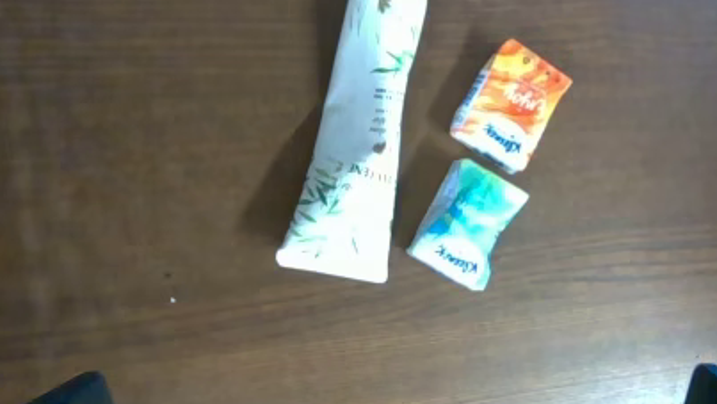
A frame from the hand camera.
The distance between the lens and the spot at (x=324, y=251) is 354 millimetres.
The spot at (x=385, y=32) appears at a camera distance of 346 millimetres.
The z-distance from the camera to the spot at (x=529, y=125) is 376 millimetres.
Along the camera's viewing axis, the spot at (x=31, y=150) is 361 millimetres out.
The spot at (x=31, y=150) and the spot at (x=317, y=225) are 178 millimetres apart.
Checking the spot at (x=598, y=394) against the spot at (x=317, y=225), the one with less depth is the spot at (x=317, y=225).
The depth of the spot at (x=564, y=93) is 410 millimetres.
